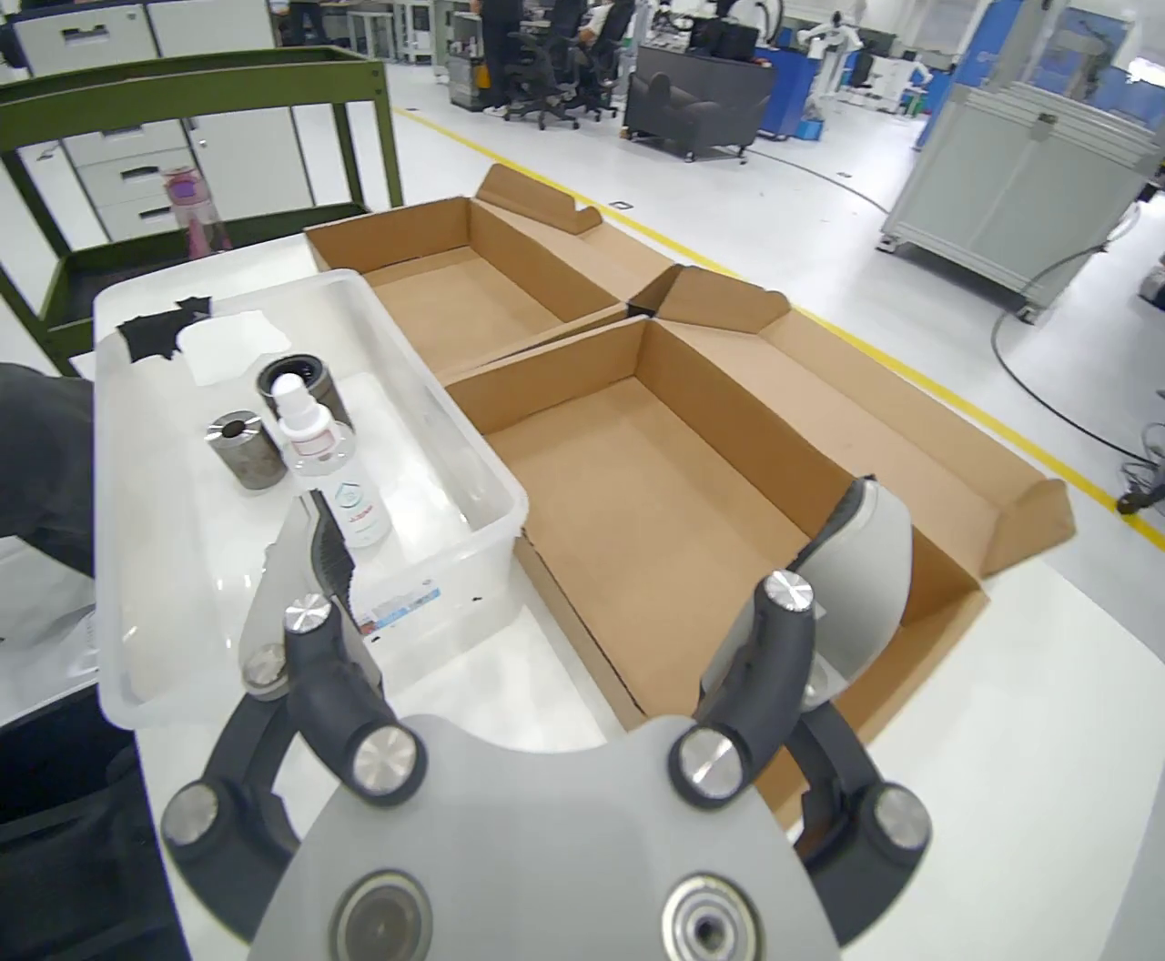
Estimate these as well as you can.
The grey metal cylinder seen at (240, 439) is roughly 4 centimeters across.
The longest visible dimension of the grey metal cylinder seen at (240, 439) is 6 centimeters.
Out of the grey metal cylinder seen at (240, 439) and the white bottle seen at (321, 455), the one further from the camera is the grey metal cylinder.
